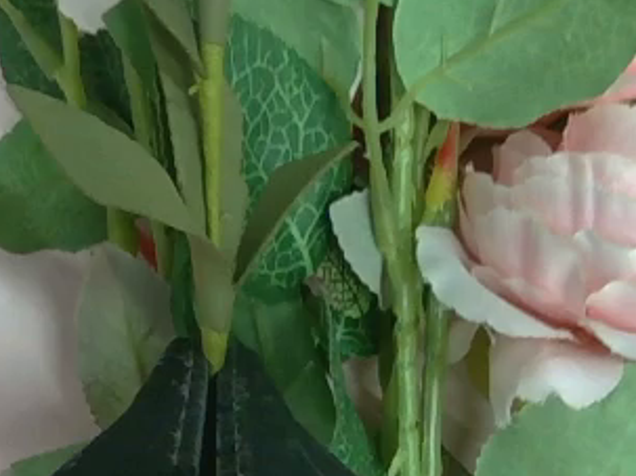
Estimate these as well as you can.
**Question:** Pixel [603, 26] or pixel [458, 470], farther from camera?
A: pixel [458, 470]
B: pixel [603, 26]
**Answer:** A

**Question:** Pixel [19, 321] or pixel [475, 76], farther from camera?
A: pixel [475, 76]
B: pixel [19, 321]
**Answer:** B

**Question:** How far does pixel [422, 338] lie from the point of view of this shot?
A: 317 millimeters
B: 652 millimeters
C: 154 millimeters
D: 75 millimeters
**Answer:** C

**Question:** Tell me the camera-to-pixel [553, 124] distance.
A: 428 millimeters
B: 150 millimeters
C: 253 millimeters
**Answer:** B

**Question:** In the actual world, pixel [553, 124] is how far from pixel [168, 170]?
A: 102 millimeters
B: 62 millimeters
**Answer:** B

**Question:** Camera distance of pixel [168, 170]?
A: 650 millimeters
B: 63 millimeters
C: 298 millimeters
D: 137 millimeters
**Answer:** D

